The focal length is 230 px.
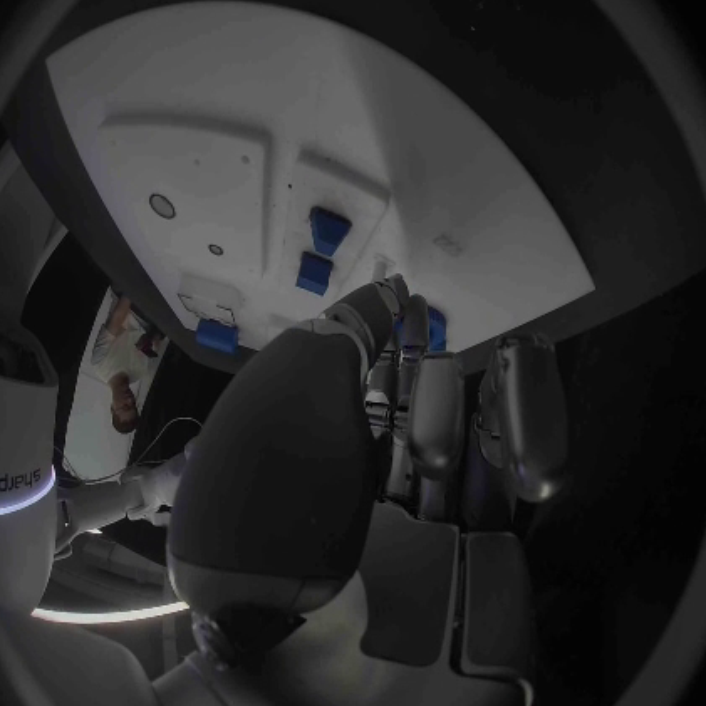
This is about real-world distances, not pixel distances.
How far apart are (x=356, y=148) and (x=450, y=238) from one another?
0.072 m

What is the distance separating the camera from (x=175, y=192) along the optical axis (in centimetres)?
10.9

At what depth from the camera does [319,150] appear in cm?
9.8

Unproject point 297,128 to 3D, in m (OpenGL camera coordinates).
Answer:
(-0.025, 0.086, -0.089)

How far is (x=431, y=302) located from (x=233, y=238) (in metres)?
0.164

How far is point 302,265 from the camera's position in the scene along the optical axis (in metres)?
0.151

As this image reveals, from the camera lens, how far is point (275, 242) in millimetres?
161

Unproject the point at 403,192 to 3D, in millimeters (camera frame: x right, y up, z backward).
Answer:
(28, 70, -113)

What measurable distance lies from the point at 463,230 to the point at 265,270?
0.528 feet

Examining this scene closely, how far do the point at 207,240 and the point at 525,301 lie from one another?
25.6cm

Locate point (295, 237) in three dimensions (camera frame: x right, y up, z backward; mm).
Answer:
(-37, 61, -142)

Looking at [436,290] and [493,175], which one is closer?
[493,175]

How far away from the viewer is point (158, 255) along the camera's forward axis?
180 millimetres

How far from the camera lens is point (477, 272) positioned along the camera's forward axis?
0.488 ft

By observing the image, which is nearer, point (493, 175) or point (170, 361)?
point (493, 175)

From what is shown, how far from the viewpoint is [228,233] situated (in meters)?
0.144

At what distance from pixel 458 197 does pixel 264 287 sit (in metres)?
0.185

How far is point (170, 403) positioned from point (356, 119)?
2026 mm

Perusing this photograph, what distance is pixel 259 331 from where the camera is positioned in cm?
32.3

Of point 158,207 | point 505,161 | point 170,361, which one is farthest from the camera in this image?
point 170,361

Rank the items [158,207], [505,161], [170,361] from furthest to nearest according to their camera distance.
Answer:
[170,361] > [158,207] > [505,161]

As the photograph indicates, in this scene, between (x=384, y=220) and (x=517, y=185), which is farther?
(x=384, y=220)

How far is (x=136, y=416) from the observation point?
121.0 centimetres
